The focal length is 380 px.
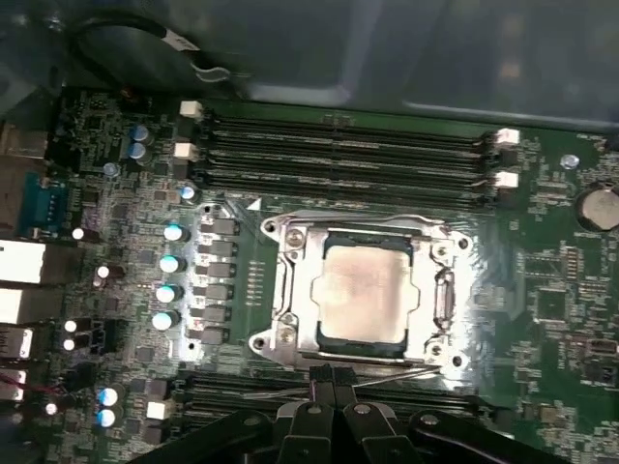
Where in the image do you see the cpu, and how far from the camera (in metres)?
(360, 293), 0.179 metres

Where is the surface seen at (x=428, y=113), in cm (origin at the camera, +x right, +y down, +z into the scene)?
(6.1, -6.2, 19.3)

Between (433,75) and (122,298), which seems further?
(122,298)

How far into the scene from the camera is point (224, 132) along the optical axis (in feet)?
0.632

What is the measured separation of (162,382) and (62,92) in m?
0.156

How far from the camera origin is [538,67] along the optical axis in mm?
149

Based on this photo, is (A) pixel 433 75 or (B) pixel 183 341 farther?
(B) pixel 183 341

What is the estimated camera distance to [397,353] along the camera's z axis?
0.179 meters

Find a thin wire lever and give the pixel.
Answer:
(398, 377)

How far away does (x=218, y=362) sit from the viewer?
0.183m

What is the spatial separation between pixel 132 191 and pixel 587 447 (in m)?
0.253

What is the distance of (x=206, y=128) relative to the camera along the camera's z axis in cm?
18.2

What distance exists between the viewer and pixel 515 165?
177mm

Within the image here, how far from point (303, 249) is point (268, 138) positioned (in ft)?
0.192

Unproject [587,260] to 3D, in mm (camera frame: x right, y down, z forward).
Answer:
(139, 12, 189)

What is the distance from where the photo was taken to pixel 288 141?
192 millimetres

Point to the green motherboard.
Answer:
[542,291]

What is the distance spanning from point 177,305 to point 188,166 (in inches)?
2.64

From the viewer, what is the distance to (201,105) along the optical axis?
19.5cm
